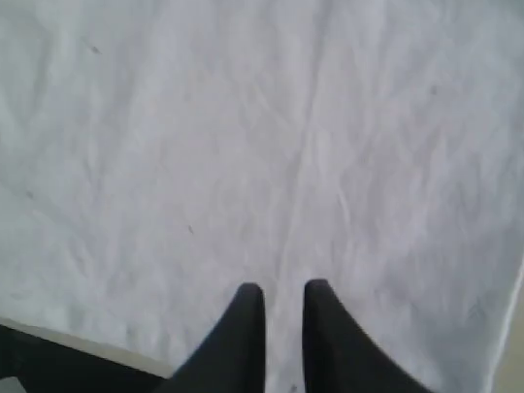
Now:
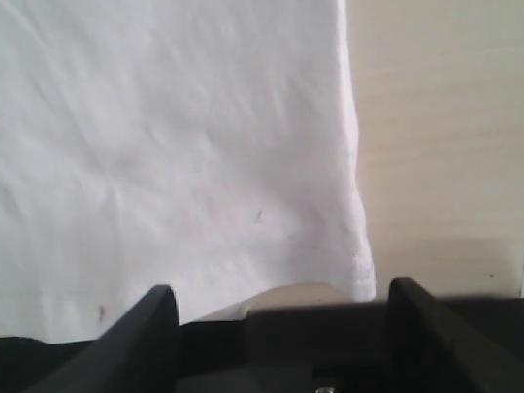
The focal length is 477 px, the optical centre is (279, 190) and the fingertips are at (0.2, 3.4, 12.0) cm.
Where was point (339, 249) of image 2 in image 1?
out of view
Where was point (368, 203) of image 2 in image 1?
[493, 389]
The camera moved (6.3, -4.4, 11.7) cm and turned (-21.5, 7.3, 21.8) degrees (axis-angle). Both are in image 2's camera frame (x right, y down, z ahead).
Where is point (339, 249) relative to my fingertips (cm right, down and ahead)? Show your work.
Same point in image 1: out of view, so can't triangulate
Depth: about 17.2 cm
Right of the camera = (x - centre x) * depth / focal length = (339 - 279) * 17.2 / 477 = 2.2 cm
Down from the camera = (y - centre y) * depth / focal length = (249 - 190) * 17.2 / 477 = 2.1 cm
From the fingertips = (right, down, depth) - fingertips = (2.2, 2.1, 17.2) - (0.2, 3.4, 12.0) = (2.0, -1.3, 5.2) cm
If I closed now, would that point be between the fingertips? no
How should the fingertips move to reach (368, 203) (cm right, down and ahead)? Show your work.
Same point in image 1: (493, 389)
Lens distortion: small
Without the rotation = (493, 389) rotated by (21.5, -7.3, -21.8) degrees = (436, 127)
Shift in y = 127 - 203 = -76 px
Pixels from centre = 127 - 190 = -63 px
Depth = (focal length * move down - pixels from centre * move ahead) / shift = (477 * (-4.4) - (-63) * 11.7) / (-76) = (-2098.8 - (-737.1)) / (-76) = -1361.7 / (-76) = 17.9 cm
Right of the camera = (x - centre x) * depth / focal length = (368 - 279) * 17.9 / 477 = 3.3 cm
Down from the camera = (y - centre y) * depth / focal length = (203 - 190) * 17.9 / 477 = 0.5 cm
From the fingertips = (right, down, depth) - fingertips = (3.3, 0.5, 17.9) - (0.2, 3.4, 12.0) = (3.1, -2.9, 5.9) cm
If I closed now, would that point be between the fingertips? no
